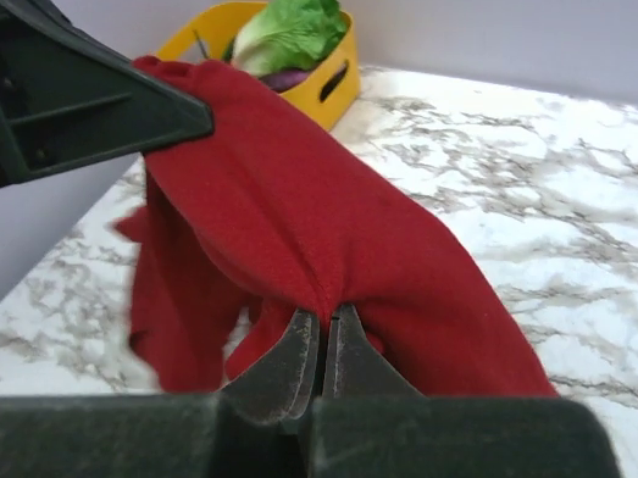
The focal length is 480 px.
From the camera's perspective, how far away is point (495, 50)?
0.660m

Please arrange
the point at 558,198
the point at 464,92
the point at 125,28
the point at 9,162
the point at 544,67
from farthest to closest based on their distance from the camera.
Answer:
the point at 125,28
the point at 464,92
the point at 544,67
the point at 558,198
the point at 9,162

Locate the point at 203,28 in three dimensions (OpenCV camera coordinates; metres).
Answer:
(-0.193, -0.351, 0.817)

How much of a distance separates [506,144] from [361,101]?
0.796ft

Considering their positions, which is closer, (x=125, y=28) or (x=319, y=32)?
(x=319, y=32)

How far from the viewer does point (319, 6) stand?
0.641 metres

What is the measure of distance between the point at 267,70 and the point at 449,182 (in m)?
0.306

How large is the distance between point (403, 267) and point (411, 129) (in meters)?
0.567

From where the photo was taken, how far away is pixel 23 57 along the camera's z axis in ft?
0.673

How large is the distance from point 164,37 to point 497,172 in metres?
0.617

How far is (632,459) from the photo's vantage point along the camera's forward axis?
37.4cm

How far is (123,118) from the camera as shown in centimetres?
21.4

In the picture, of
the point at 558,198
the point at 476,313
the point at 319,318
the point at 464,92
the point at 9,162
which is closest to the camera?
the point at 319,318

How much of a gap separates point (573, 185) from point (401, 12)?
1.172 ft

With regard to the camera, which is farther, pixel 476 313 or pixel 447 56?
pixel 447 56

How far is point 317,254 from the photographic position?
146 mm

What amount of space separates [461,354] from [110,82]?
0.591 ft

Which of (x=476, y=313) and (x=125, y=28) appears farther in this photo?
(x=125, y=28)

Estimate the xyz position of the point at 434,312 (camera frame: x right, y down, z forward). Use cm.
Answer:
(3.8, 2.4, 15.2)

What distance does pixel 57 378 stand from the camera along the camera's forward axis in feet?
1.964

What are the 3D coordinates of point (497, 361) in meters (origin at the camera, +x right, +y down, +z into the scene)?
(0.062, 0.043, 0.161)

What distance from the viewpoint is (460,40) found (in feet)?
2.230

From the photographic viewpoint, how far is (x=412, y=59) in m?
0.755
